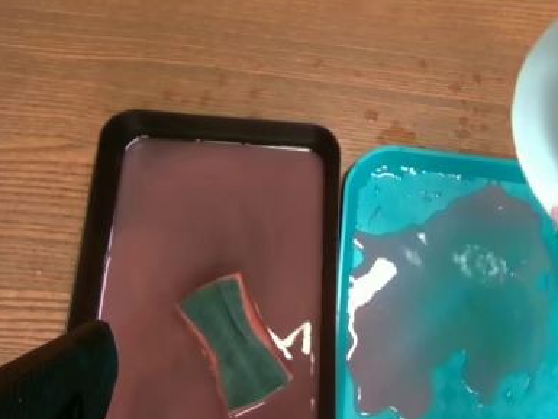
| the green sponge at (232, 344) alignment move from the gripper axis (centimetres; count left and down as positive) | (8.1, 18.3) |
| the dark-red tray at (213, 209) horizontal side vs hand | left |
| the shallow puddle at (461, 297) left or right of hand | right |
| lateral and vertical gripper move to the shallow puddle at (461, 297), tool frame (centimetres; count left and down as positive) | (-10.1, 19.7) |
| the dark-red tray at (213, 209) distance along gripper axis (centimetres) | 26.8 |
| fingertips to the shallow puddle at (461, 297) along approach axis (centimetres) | 25.0 |
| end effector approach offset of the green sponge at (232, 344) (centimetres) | 18.1 |
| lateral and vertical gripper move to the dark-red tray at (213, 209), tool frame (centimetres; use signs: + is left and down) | (10.8, 12.0) |
